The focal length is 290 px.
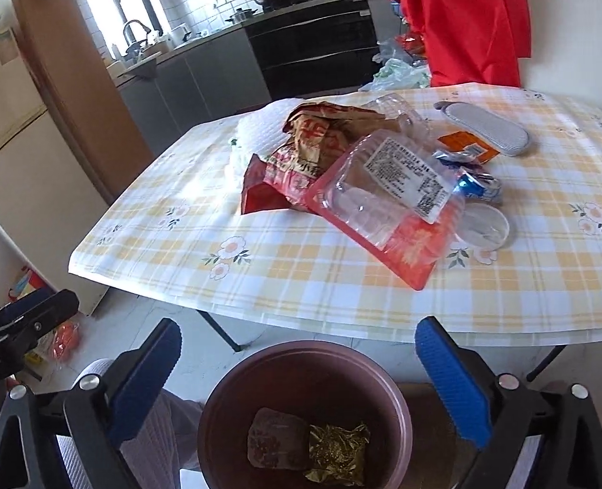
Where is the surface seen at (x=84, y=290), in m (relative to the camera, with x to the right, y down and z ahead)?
(-1.000, 0.219, 1.073)

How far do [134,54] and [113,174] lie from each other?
129.8 cm

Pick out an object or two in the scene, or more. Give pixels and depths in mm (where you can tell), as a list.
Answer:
- dark red wrapper (272, 442): 407 mm
- grey flat case (484, 125): 364 mm
- crumpled gold foil wrapper (337, 451): 449 mm
- clear plastic tray (389, 201)
- round white lid (482, 227): 275 mm
- brown trash bin (222, 482): 267 mm

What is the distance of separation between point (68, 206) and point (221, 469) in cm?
124.4

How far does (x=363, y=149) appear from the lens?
0.820 ft

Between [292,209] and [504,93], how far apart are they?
54.8 centimetres

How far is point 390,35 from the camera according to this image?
1499 millimetres

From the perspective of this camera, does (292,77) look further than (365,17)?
Yes

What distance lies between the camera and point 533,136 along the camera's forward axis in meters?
0.354

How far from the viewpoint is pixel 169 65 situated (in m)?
1.485

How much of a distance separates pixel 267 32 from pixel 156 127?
106.3cm

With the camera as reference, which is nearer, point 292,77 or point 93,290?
point 93,290

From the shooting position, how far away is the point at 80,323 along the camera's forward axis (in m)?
1.111

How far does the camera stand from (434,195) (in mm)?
246

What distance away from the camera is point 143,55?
67.00 inches

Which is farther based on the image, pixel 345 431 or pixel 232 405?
pixel 345 431

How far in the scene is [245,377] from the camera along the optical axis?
1.197ft

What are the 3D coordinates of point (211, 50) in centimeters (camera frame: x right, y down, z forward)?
(-68.9, -149.5, 183.5)
